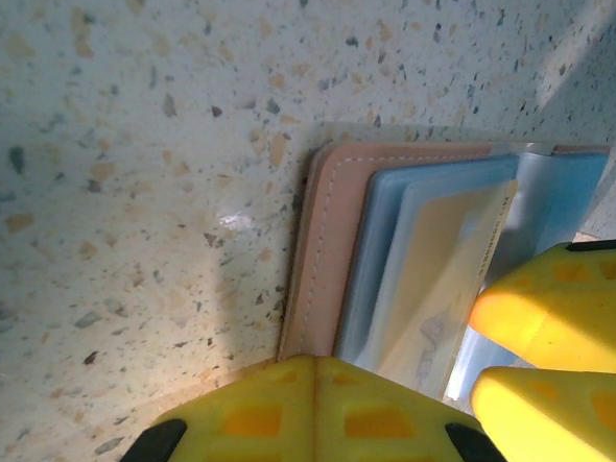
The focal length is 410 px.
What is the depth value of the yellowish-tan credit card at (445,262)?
about 0.107 meters
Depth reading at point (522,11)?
about 0.100 meters
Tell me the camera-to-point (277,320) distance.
about 0.086 meters
